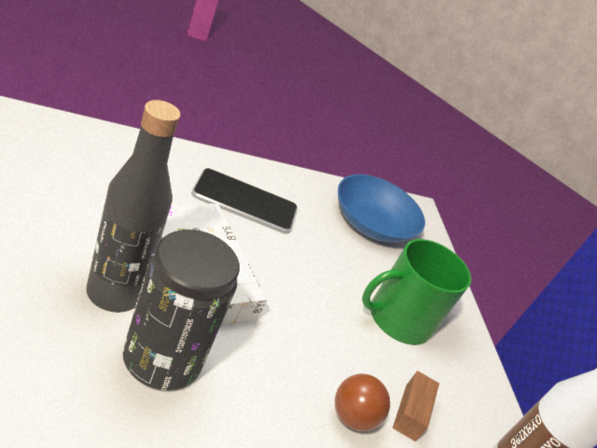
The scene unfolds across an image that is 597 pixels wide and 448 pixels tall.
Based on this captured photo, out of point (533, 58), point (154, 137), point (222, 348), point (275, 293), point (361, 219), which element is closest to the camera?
point (154, 137)

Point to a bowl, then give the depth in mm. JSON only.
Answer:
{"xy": [380, 208], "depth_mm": 977}

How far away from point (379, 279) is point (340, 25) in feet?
9.618

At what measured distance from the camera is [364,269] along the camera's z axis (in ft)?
2.828

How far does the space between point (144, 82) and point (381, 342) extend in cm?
181.7

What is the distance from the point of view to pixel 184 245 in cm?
55.8

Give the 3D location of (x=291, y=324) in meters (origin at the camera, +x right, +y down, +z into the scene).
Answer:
(-0.008, 0.116, 0.739)

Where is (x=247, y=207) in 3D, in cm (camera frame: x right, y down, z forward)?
(-6.8, -2.2, 85.8)

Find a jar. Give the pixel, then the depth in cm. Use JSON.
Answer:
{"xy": [180, 308], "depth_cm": 53.7}

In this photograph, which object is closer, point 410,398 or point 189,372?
point 189,372

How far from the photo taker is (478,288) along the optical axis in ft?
6.915

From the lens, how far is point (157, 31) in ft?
8.750

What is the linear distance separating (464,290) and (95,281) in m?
0.406

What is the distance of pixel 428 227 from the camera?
0.996 metres

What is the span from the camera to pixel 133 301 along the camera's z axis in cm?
66.4

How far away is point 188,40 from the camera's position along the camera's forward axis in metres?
2.706

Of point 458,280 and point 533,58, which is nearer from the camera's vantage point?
point 458,280

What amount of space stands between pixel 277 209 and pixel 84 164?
0.258m

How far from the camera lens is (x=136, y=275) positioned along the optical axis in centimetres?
63.6
